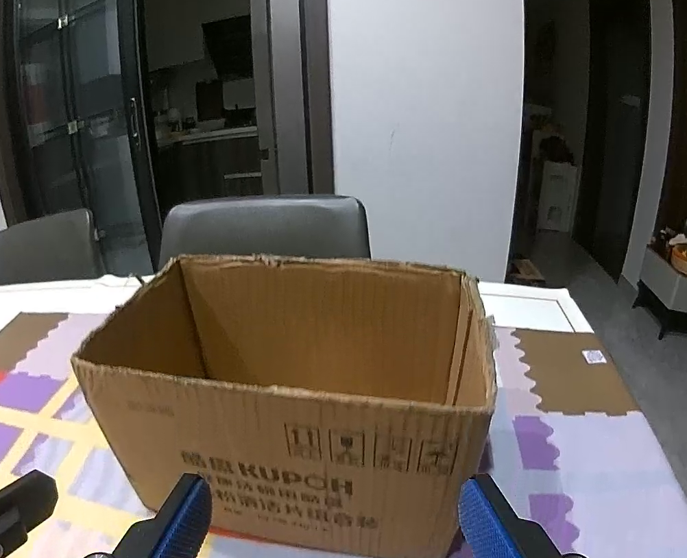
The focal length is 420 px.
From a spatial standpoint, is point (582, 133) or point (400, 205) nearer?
point (400, 205)

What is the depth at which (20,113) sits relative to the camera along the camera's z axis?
56.00 inches

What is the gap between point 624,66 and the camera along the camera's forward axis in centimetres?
215.3

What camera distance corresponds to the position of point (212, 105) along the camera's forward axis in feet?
11.363

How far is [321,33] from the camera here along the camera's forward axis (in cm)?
115.0

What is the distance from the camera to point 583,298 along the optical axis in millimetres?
2156

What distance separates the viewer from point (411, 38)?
1125mm

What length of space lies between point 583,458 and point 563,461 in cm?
2.1

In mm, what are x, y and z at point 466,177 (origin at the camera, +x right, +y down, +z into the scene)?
(387, -335, 1289)

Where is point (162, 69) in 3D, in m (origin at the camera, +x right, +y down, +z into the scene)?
(-1.544, -1.937, 3.191)

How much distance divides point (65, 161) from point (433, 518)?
1951 millimetres

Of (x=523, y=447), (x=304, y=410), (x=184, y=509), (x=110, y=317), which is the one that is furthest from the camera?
(x=523, y=447)

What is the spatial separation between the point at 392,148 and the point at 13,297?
1.107m

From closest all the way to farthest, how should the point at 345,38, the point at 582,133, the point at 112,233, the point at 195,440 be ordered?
the point at 195,440
the point at 345,38
the point at 112,233
the point at 582,133

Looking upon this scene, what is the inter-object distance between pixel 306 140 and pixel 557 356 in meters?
1.153

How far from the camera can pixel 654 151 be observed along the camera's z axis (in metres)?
1.874

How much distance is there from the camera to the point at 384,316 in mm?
314

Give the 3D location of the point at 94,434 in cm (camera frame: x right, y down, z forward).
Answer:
(-24.7, 14.2, 34.5)

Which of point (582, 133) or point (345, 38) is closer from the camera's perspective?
point (345, 38)

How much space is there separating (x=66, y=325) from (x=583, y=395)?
708mm

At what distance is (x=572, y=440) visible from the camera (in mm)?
326

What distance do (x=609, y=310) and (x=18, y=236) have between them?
2586 millimetres

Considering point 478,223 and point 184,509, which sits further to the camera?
point 478,223
